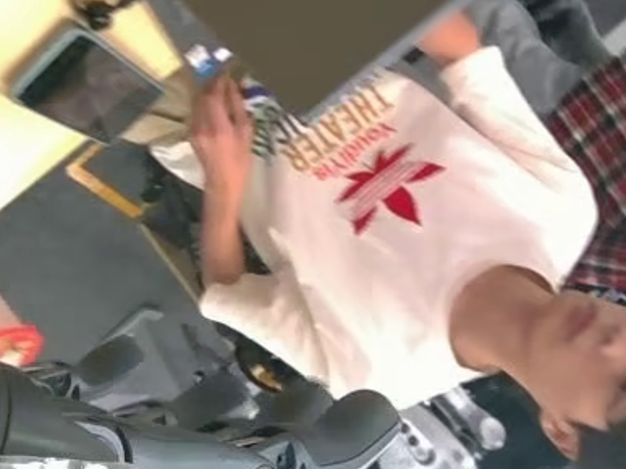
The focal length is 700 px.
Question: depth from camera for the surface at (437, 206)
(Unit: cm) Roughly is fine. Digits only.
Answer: 90

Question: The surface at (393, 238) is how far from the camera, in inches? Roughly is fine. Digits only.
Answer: 35

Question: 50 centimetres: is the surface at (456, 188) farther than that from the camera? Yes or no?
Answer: Yes.

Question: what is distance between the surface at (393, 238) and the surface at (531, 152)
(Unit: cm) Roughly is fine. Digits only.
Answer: 21

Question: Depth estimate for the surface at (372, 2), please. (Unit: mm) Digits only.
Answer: 308

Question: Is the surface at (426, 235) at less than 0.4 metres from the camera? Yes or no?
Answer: No.

